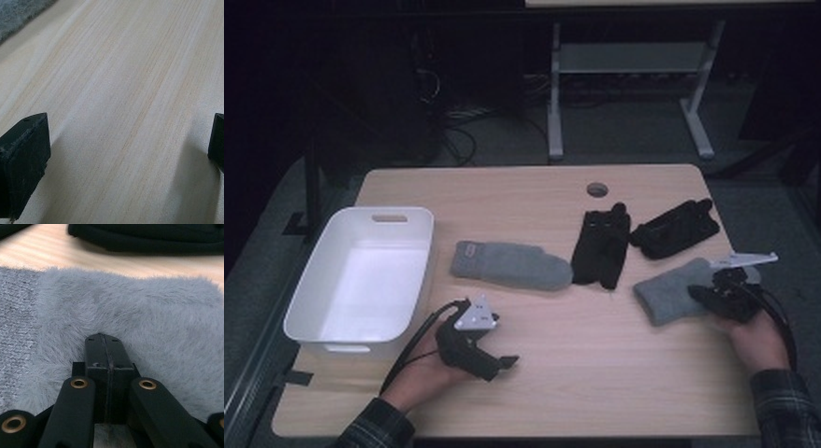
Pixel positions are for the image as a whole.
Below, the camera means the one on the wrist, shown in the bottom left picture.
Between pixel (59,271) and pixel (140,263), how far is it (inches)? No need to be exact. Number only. 3
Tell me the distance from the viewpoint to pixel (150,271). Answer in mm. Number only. 158
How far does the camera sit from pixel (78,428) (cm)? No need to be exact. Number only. 5
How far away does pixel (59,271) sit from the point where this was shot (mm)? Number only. 123
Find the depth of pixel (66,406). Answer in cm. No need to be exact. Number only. 6
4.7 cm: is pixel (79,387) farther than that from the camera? Yes
